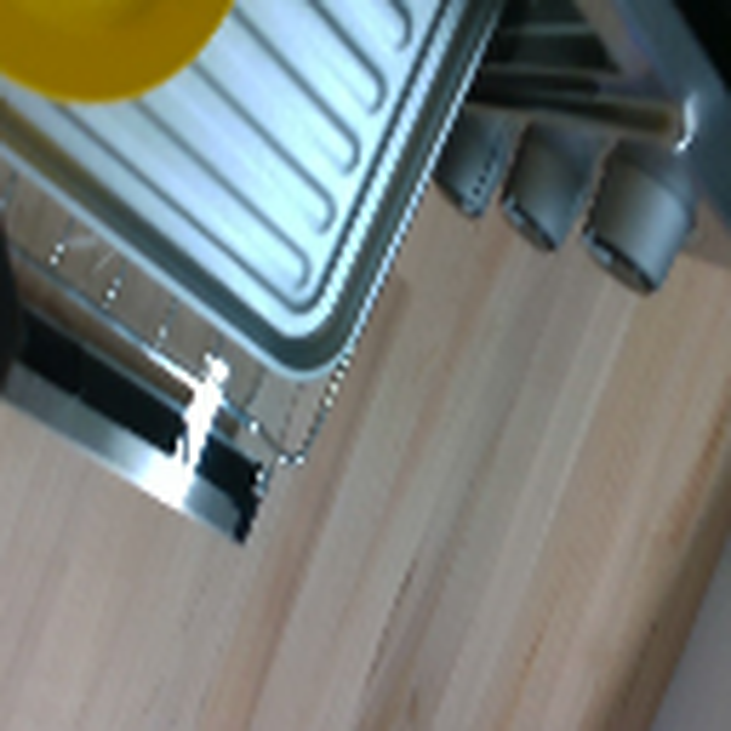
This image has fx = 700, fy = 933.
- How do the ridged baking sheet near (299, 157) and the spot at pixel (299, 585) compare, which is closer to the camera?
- the ridged baking sheet near (299, 157)
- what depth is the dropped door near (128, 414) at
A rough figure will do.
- about 357 mm
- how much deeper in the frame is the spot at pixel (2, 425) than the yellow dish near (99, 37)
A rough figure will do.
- about 99 mm
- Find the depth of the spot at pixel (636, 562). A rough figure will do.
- about 546 mm
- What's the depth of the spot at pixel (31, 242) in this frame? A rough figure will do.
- about 333 mm
